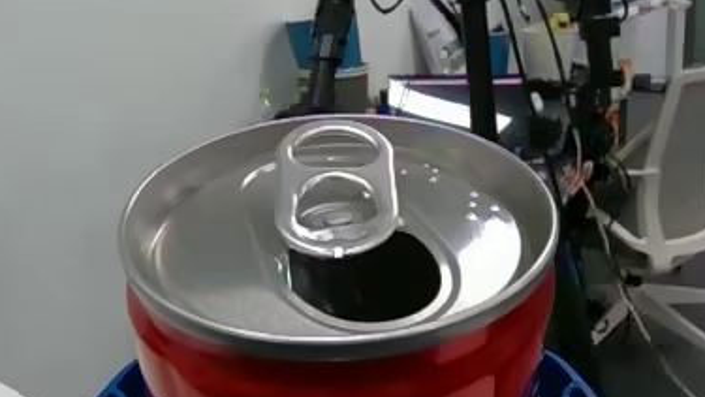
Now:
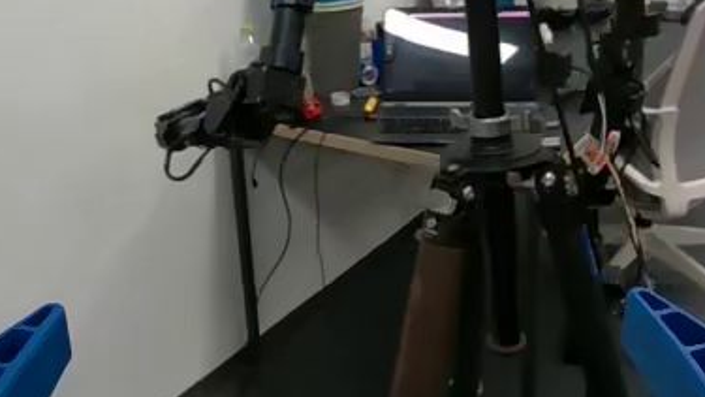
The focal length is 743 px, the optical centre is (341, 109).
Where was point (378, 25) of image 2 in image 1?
[382, 92]
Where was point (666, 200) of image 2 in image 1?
[652, 256]
